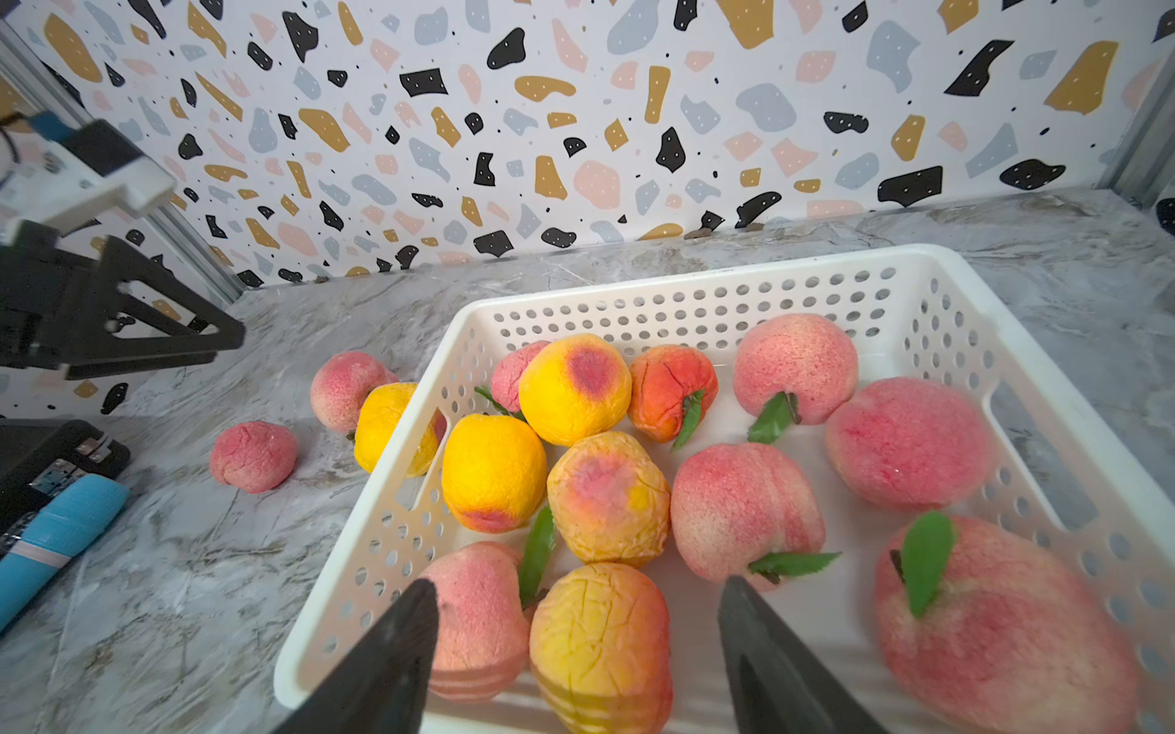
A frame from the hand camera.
- width across the pink-red peach seen at <744, 511> (inches): 2.7
- physical length of the green leaf seen at <928, 544> (inches): 1.5
- Euclidean the pink-red peach seen at <744, 511>–the green leaf seen at <928, 544> (inches): 2.5
